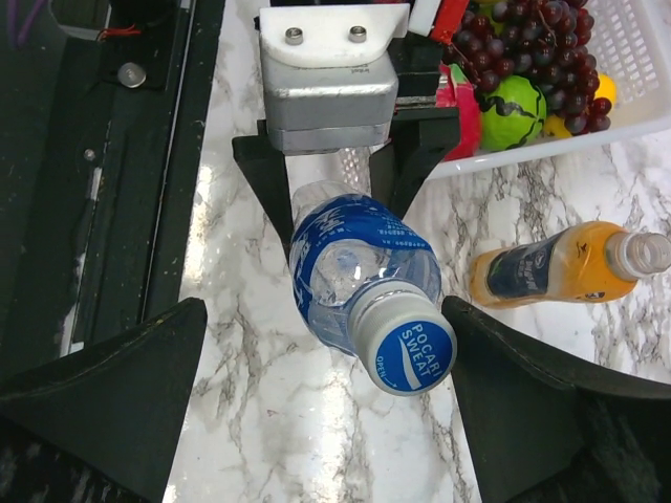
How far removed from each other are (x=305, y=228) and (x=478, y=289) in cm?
29.7

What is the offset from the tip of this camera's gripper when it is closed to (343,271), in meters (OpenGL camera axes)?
(0.008, 0.013, -0.011)

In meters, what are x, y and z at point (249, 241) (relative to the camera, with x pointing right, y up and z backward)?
(-0.097, 0.013, -0.449)

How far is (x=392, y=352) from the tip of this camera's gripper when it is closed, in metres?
0.035

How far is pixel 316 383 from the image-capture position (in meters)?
0.434

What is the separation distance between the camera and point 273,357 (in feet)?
1.418

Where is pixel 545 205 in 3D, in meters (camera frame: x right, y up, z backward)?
(0.254, 0.059, -0.501)

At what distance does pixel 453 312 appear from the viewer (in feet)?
0.436

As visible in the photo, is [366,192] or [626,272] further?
[366,192]

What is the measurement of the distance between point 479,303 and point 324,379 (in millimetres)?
190

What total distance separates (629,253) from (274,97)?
26.4 cm

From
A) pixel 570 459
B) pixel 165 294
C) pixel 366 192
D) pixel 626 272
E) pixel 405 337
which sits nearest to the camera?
pixel 570 459

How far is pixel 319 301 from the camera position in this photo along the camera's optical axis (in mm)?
165

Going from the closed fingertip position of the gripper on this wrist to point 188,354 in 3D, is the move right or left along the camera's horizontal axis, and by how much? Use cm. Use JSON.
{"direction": "left", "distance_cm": 4.2}

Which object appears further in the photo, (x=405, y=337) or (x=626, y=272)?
(x=626, y=272)

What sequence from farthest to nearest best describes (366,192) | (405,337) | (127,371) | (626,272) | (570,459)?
(366,192)
(626,272)
(405,337)
(127,371)
(570,459)

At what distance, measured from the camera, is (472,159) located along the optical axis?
0.381 metres

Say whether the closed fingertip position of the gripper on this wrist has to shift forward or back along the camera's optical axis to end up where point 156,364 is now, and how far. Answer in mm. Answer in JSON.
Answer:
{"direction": "back", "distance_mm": 39}

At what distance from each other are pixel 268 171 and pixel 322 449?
0.332m

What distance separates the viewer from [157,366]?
11.1cm

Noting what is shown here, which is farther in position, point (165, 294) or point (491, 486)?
point (165, 294)

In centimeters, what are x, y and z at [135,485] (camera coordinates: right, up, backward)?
(-4.9, -5.6, -9.8)

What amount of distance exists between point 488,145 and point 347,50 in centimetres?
36.6

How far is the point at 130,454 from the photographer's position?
3.79 inches

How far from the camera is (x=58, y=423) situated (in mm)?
72

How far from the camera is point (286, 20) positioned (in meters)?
0.130

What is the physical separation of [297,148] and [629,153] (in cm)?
56.2
